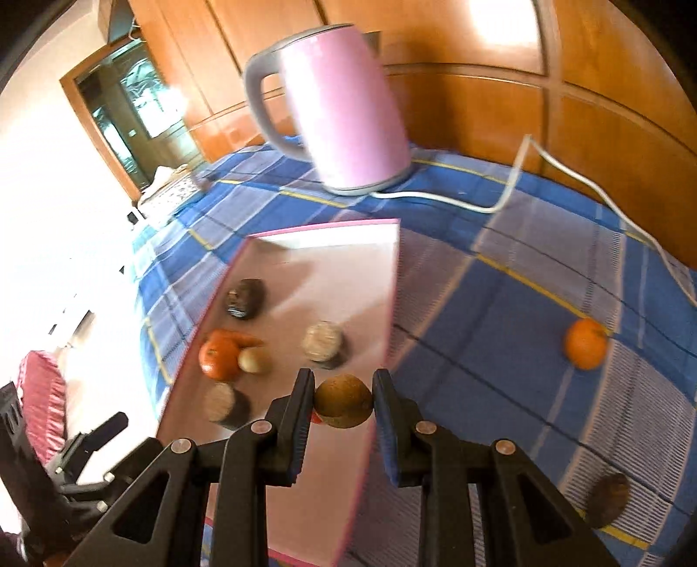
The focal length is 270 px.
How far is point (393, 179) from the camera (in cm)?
32.5
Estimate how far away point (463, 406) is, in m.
0.17
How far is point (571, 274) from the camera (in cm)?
19.1
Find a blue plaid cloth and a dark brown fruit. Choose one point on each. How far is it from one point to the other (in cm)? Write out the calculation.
Blue plaid cloth: pixel (492, 290), depth ≈ 21.0 cm
Dark brown fruit: pixel (245, 298), depth ≈ 25.0 cm
Gap in the image plane ≈ 22.7 cm
Depth gap = 25.0 - 21.0 = 4.0 cm
Total distance = √(gap in the image plane² + depth gap²) = √(22.7² + 4.0²) = 23.0 cm
